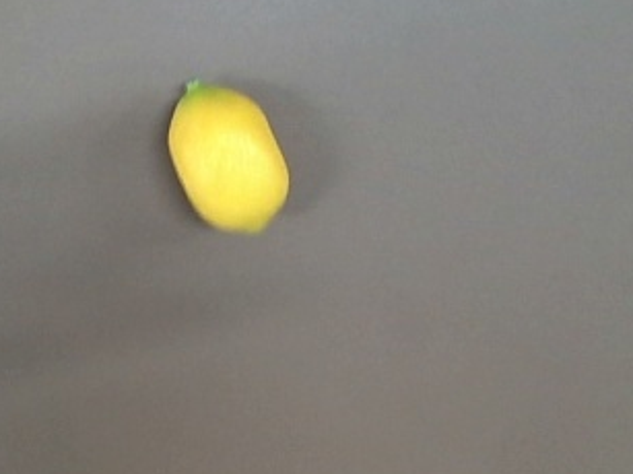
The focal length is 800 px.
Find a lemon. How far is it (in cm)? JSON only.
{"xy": [229, 163], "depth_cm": 44.8}
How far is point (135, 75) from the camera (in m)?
0.482
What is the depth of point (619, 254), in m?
0.515
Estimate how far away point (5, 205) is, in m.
0.508
